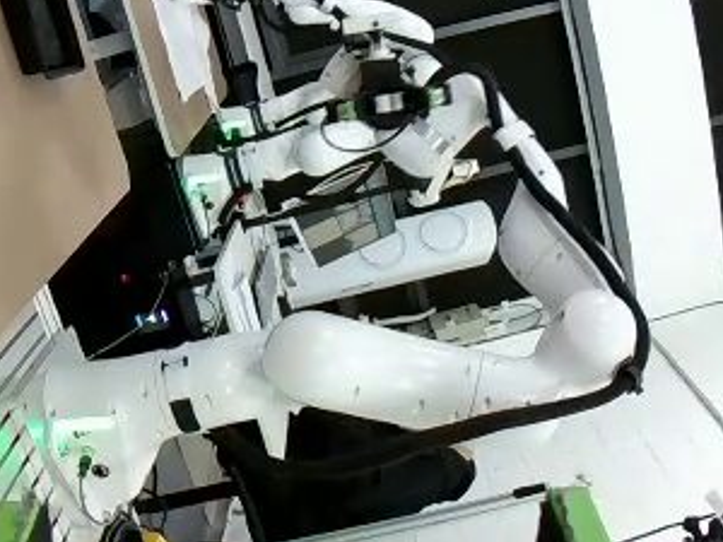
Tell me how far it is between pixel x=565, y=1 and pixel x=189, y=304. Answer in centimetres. Around 329 centimetres.
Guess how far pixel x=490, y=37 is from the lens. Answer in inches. About 188 inches.
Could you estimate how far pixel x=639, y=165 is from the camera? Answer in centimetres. It's 473 centimetres away.
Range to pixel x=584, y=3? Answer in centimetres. 444 centimetres, roughly.
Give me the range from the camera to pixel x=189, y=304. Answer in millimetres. Close to 2239 millimetres.
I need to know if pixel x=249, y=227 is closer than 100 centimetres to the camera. no
